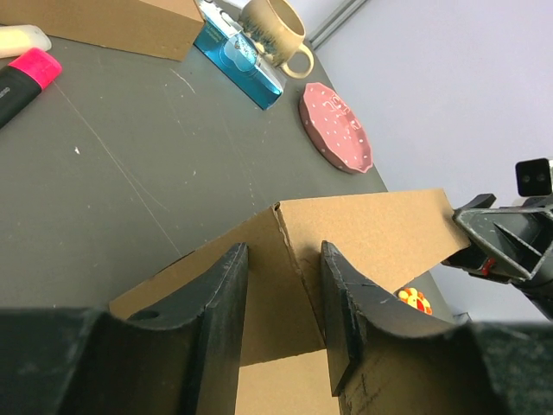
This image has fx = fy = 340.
Which sits closer to the camera, point [522, 41] or point [251, 136], in this frame? Answer in a sentence.
Answer: It's point [251, 136].
Tell me: point [181, 230] or point [208, 122], which is nearer the camera? Tell me briefly.
Answer: Point [181, 230], I think.
what is distance of point [79, 227] to the camera
Tell me briefly.
Answer: 10.1 in, roughly.
Answer this for the image: point [535, 174] closer to the camera than point [333, 346]?
Answer: No
how far away is point [535, 174] from point [181, 230]
Tell me briefly.
Answer: Approximately 15.3 in.
What distance is there between point [522, 41] and point [79, 227]? Tell me briefly.
Answer: Around 29.2 in, point to point.
